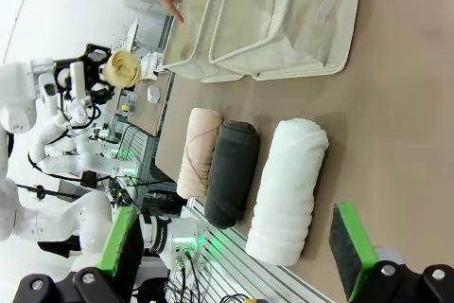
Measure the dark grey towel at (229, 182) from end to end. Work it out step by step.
Physical size ≈ 20.9 cm
Edges: (220, 228), (242, 122)
Apparent size = √((242 - 220)² + (228 - 122)²) = 108 px
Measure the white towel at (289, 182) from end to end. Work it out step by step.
Physical size ≈ 21.3 cm
Edges: (271, 263), (304, 119)
Apparent size = √((304 - 271)² + (263 - 119)²) = 148 px
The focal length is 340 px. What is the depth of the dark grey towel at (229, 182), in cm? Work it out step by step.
Depth = focal length · physical size / apparent size = 340 · 20.9 / 108 = 65.8 cm
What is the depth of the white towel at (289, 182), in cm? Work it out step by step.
Depth = focal length · physical size / apparent size = 340 · 21.3 / 148 = 48.9 cm
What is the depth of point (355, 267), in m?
0.10
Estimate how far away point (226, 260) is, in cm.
94.8
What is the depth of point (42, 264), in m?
3.66
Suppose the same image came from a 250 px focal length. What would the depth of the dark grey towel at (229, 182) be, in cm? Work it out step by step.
Depth = focal length · physical size / apparent size = 250 · 20.9 / 108 = 48.4 cm
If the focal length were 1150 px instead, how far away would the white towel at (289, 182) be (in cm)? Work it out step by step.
Depth = focal length · physical size / apparent size = 1150 · 21.3 / 148 = 165.5 cm
